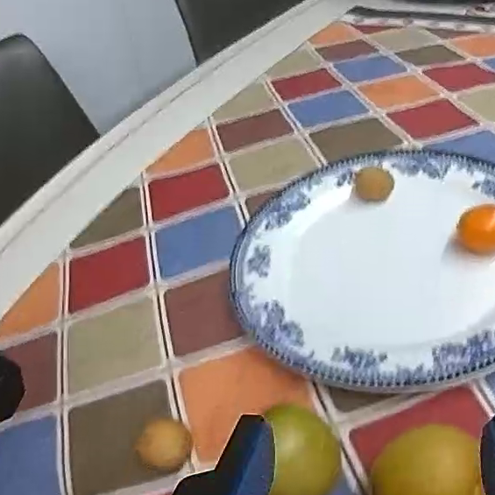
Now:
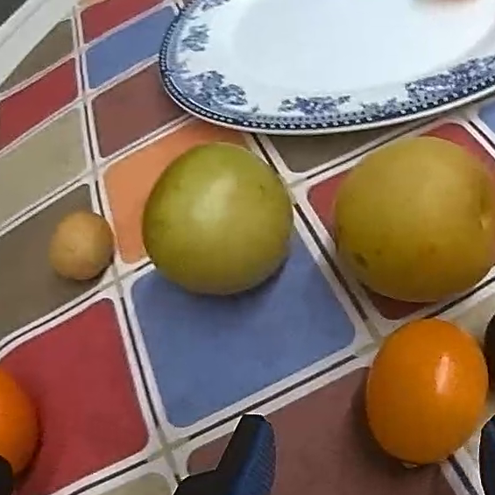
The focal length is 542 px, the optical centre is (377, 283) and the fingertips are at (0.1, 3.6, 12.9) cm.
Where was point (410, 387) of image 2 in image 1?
out of view
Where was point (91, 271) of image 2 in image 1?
[172, 465]
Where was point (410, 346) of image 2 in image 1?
out of view
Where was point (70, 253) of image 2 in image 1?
[158, 453]
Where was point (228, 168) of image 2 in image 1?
[297, 429]
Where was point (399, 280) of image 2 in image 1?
out of view
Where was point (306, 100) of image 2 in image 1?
[353, 352]
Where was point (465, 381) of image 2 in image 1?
out of view
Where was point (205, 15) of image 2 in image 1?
[267, 235]
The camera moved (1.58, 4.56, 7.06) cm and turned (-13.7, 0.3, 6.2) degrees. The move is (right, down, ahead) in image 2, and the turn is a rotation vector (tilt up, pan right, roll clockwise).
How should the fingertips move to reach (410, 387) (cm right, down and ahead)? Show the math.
Same point in image 1: out of view, so can't triangulate
Depth ≈ 12.8 cm
Right of the camera = (x - centre x) * depth / focal length = (410 - 377) * 12.8 / 542 = 0.8 cm
Down from the camera = (y - centre y) * depth / focal length = (387 - 283) * 12.8 / 542 = 2.5 cm
Offset = (right, down, depth) - fingertips = (0.8, 2.5, 12.8) - (0.1, 3.6, 12.9) = (0.7, -1.1, -0.1) cm
Is that point where the fingertips would close? maybe
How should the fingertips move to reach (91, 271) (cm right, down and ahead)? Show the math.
Same point in image 1: (172, 465)
Lens distortion: too large to triangulate
Depth ≈ 18.9 cm
Right of the camera ≈ -11.1 cm
Down from the camera ≈ -0.5 cm
Offset = (right, down, depth) - fingertips = (-11.1, -0.5, 18.9) - (0.1, 3.6, 12.9) = (-11.2, -4.1, 6.0) cm
Is that point where the fingertips would close? no
